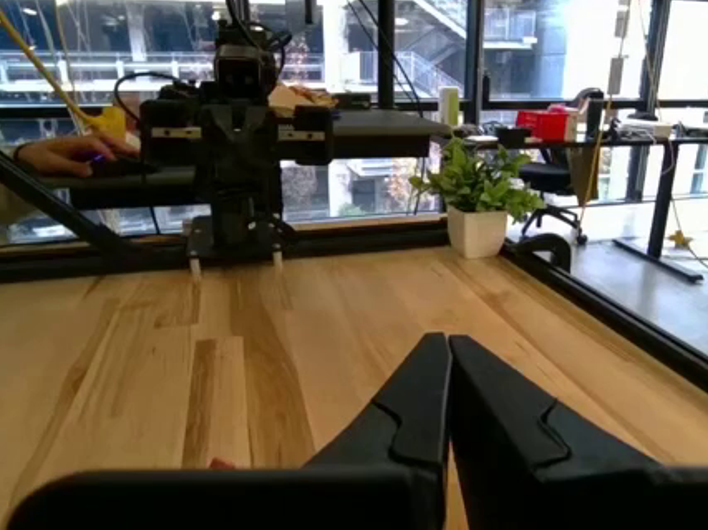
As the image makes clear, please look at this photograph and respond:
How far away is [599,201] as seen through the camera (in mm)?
4353

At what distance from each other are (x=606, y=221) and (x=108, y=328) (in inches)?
161.99

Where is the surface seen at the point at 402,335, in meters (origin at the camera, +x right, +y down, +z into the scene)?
(0.050, 0.071, 0.542)

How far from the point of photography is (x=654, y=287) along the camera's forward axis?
293.0 cm

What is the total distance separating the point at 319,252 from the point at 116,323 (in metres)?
0.296

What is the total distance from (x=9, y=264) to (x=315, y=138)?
44.0 centimetres

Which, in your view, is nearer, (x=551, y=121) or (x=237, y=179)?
(x=237, y=179)

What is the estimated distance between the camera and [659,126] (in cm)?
290.6

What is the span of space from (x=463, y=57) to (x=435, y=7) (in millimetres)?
378

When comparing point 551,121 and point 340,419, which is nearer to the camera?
point 340,419

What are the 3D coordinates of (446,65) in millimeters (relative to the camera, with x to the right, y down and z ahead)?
(653, -1391, 3707)

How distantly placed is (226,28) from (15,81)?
3451mm

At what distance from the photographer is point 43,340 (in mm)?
550

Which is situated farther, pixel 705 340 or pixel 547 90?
pixel 547 90

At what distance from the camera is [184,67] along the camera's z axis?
3516 millimetres

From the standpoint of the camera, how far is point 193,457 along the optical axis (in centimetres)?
37.6

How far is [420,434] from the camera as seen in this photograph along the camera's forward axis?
0.214ft

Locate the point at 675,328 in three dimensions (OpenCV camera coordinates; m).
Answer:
(1.538, 0.306, 2.440)

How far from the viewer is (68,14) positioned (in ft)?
10.995

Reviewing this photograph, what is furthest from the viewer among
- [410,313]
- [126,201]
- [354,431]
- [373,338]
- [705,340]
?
[705,340]

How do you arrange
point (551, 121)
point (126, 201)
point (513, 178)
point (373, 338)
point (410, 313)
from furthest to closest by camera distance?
point (551, 121), point (126, 201), point (513, 178), point (410, 313), point (373, 338)

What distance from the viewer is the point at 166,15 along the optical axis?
340.8 cm

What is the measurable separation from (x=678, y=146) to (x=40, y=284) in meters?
3.312
